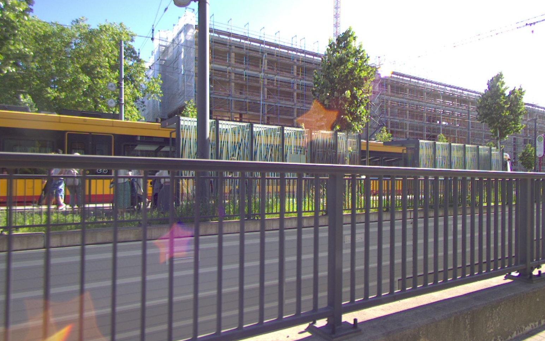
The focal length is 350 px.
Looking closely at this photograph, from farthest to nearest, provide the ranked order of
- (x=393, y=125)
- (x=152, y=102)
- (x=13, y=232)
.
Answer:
(x=393, y=125) → (x=152, y=102) → (x=13, y=232)

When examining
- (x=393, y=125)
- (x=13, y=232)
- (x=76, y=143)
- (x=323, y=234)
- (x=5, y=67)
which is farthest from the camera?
(x=393, y=125)

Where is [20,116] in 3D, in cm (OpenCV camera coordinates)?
(-816, -167, 1108)

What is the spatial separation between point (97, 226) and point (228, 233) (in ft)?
9.26

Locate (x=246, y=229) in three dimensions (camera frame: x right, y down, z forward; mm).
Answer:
(-617, 1339, 8171)

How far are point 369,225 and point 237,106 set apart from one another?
47.2m

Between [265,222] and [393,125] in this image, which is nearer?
[265,222]

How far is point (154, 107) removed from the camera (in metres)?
52.0

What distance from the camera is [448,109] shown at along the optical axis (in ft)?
241

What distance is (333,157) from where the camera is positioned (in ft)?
42.9

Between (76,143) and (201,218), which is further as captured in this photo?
(76,143)

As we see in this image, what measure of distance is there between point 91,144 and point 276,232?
25.4 feet

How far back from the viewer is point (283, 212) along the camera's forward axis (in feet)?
31.0

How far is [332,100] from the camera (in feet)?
36.6

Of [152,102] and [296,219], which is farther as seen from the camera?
[152,102]

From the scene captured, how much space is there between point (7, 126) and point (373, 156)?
63.2 ft

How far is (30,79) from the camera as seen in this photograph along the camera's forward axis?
32387mm

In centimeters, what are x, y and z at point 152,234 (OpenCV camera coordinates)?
(-245, 124, 700)

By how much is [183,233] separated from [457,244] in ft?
33.0

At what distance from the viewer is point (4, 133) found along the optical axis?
10800mm

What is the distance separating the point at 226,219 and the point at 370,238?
15.4ft

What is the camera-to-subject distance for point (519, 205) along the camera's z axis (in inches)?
136

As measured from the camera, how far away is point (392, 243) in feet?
35.5
